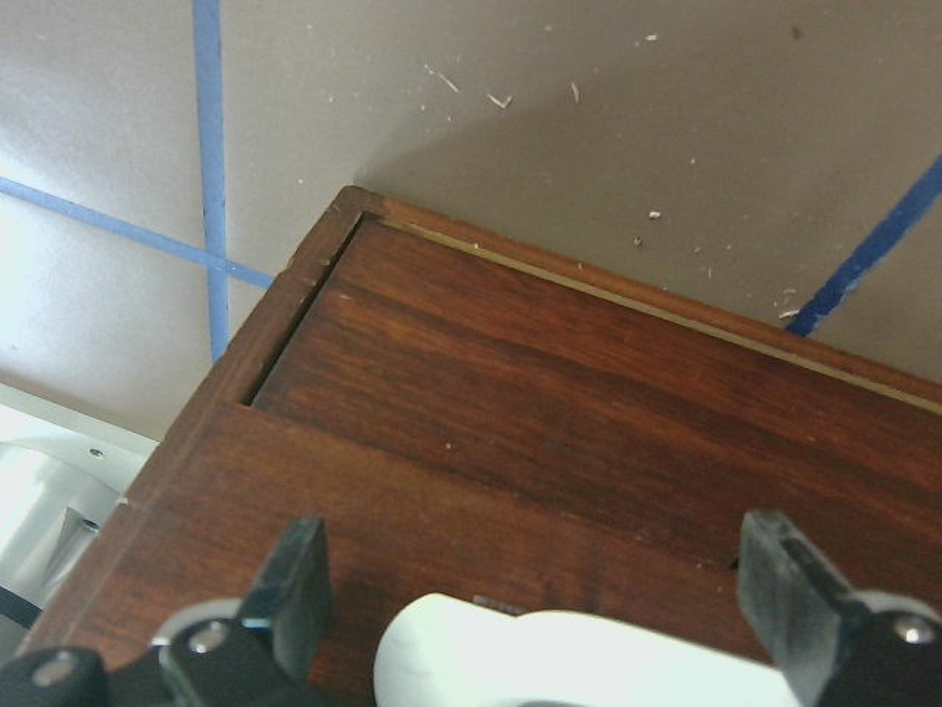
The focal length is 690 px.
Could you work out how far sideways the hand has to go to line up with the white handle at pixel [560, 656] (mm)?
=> right 8
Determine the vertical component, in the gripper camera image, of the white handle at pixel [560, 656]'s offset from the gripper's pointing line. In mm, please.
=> down 38
